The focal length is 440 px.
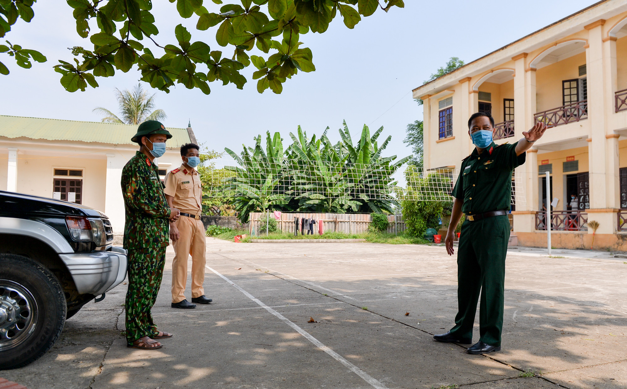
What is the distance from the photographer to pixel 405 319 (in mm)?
4531

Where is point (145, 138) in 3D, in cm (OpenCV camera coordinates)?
(-145, -48, 378)

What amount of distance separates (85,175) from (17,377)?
1929 cm

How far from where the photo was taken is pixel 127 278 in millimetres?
7996

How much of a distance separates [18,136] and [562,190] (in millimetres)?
22685

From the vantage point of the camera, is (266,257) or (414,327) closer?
(414,327)

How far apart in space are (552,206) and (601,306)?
43.3ft

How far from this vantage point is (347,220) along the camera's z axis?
77.5ft

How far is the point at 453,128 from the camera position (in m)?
21.1

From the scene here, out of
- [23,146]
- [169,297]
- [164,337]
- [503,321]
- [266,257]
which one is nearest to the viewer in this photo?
[164,337]

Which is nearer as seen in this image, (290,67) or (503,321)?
(290,67)

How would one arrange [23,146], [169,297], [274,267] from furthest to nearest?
[23,146], [274,267], [169,297]

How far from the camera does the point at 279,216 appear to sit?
22.5 m

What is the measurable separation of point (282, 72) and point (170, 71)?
3.25 feet

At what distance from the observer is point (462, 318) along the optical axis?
12.1 feet

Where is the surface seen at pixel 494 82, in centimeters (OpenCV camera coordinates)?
(852, -526, 2061)

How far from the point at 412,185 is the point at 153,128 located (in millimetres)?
17896

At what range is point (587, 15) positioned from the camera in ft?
49.0

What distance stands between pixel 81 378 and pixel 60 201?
53.2 inches

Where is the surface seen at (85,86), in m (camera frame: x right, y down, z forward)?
(-1.94, -0.92, 3.74)

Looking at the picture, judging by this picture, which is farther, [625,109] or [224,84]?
[625,109]

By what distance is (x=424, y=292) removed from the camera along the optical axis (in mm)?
6305

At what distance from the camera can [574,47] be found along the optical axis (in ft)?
55.0
